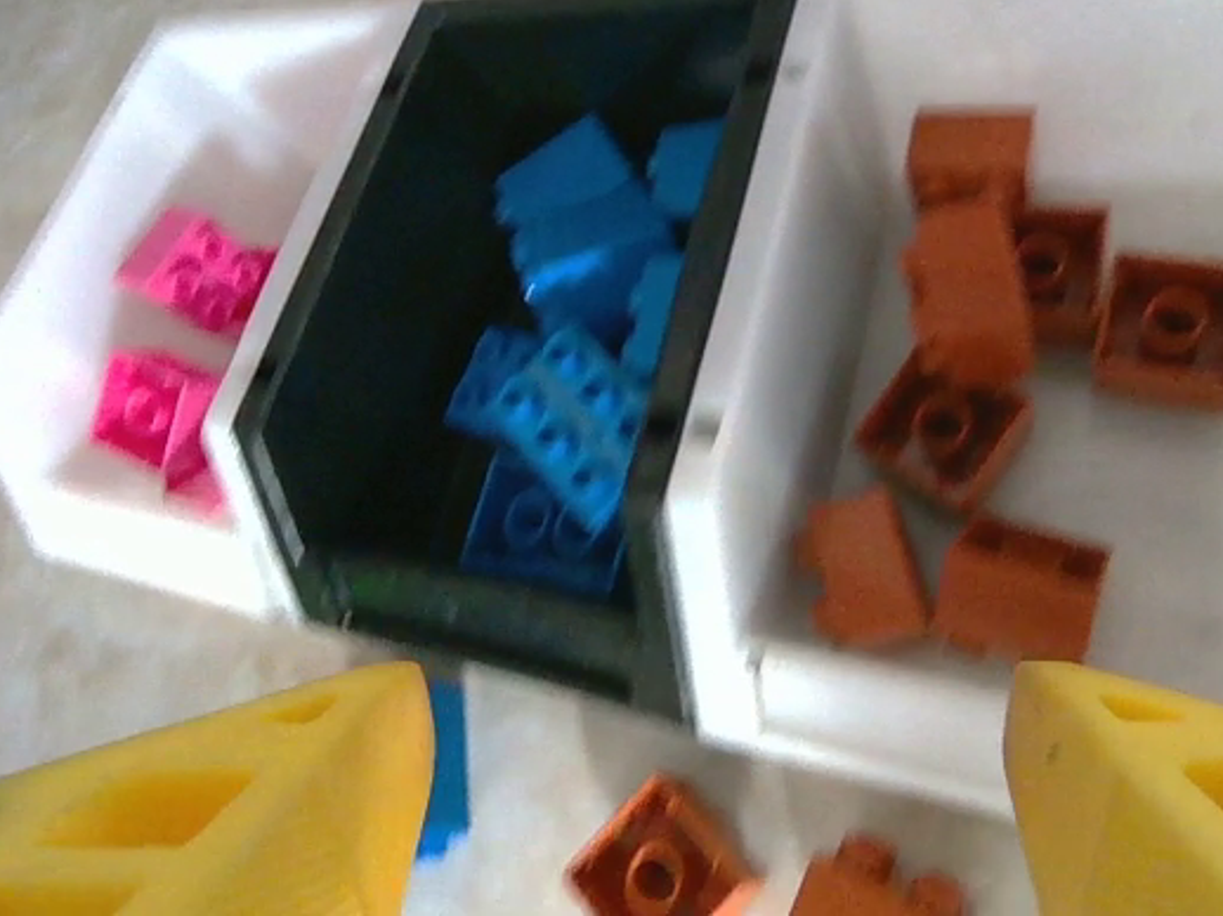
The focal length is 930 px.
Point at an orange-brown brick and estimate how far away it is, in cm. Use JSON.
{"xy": [973, 319], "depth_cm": 19.9}
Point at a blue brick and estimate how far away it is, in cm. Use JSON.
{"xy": [579, 166], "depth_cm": 28.7}
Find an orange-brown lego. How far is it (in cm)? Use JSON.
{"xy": [1172, 338], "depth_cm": 21.6}
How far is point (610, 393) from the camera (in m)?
0.232
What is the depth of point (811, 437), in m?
0.227
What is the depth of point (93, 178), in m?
0.303
